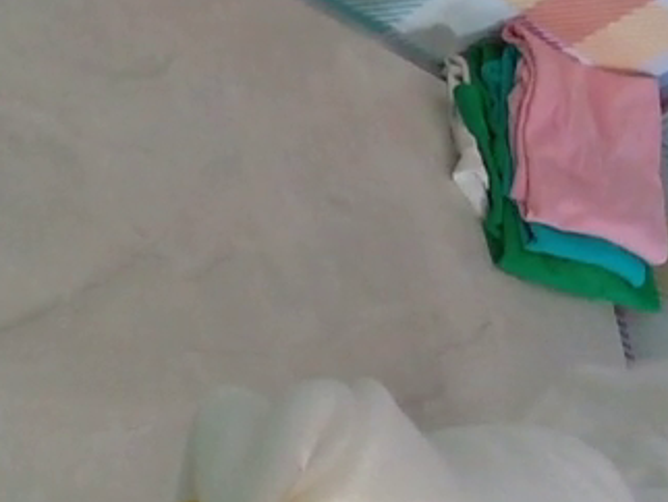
Checking: how far is pixel (291, 322) from my camera right now (millimetres)? Answer in a sentence. I'd estimate 536 mm.
How far does the camera sit from pixel (567, 52) (millimetres)? Answer in a sentence. Its depth is about 853 mm.
Checking: how far is pixel (129, 175) from my camera right now (millimetres)? Answer in a sentence. It's 478 mm away.
Pixel (291, 322) to pixel (550, 274), how far (millimetres)? Tell me briefly. Roughly 336 mm in a straight line.
